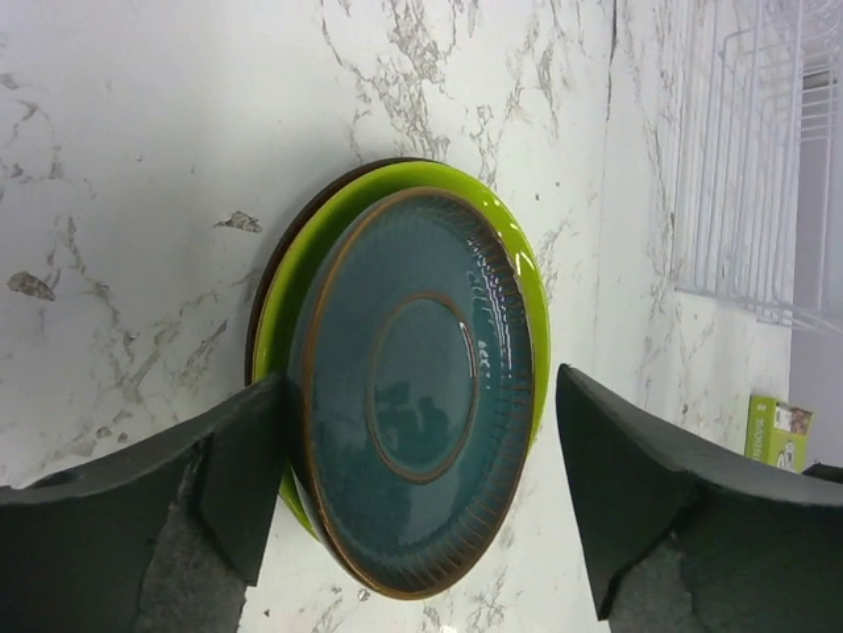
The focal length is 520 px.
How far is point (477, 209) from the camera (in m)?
0.198
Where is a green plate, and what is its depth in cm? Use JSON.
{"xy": [311, 244], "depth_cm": 15.3}
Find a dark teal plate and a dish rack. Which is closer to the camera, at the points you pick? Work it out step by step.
Dark teal plate: pixel (411, 361), depth ~ 18.9 cm
Dish rack: pixel (761, 58), depth ~ 56.4 cm
Compare the depths: 18.9 < 56.4
Closer: dark teal plate
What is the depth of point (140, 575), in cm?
7.0
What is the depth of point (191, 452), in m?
0.088
